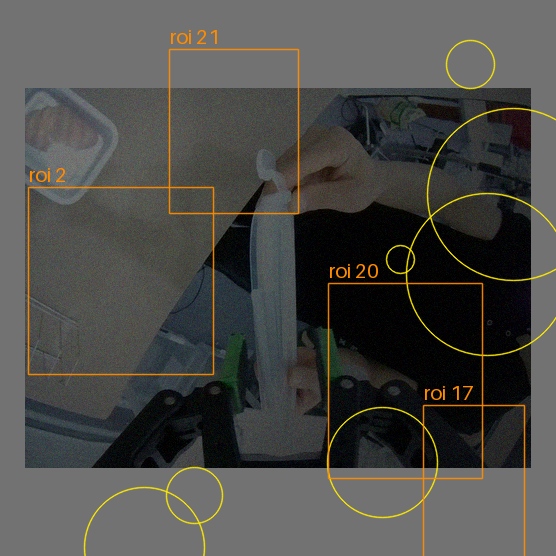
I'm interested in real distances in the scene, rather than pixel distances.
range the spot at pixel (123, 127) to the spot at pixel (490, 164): 78.4 inches
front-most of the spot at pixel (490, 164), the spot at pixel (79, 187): the spot at pixel (79, 187)
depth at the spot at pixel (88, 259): 15.9 inches
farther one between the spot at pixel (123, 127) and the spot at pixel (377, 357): the spot at pixel (377, 357)
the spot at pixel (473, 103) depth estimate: 56.1 inches
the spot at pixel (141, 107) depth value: 14.3 inches
